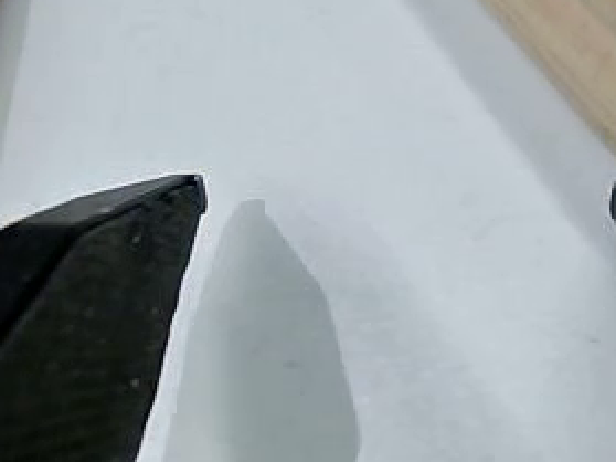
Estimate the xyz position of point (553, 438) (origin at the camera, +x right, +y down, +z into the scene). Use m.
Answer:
(0.034, 0.029, 0.093)

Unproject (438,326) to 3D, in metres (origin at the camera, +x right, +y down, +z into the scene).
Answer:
(0.020, 0.015, 0.103)

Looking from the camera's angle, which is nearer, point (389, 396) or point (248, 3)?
point (389, 396)

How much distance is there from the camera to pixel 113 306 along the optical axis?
81mm

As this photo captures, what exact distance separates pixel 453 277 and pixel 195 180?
4.2 cm

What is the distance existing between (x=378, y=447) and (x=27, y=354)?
0.052m

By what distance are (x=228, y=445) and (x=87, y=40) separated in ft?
0.273

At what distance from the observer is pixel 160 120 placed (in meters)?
0.129

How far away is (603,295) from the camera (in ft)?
0.318

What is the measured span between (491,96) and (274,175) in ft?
0.133

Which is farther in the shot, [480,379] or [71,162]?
[71,162]

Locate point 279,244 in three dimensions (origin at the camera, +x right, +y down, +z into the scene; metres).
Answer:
(-0.005, 0.002, 0.114)

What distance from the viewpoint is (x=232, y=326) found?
112 mm

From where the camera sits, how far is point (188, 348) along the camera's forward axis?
0.113m

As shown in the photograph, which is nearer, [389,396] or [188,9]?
[389,396]

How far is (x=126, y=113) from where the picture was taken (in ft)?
0.430

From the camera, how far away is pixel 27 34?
0.143 metres

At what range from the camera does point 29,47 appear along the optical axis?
0.142m

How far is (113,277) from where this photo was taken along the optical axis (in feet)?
0.266

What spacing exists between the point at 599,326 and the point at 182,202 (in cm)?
6.3

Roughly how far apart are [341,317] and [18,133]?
71 millimetres
